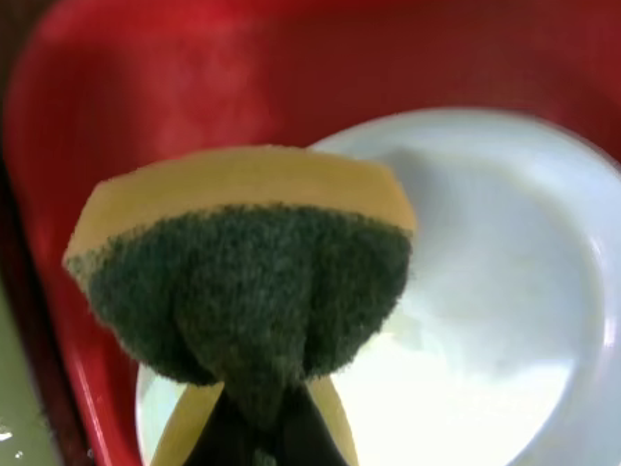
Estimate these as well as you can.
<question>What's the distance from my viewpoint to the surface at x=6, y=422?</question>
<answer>about 5.6 inches</answer>
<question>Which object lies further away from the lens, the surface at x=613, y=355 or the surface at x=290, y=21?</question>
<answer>the surface at x=613, y=355</answer>
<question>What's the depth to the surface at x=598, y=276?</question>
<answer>about 7.0 inches</answer>
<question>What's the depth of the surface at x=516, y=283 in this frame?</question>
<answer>about 6.8 inches</answer>
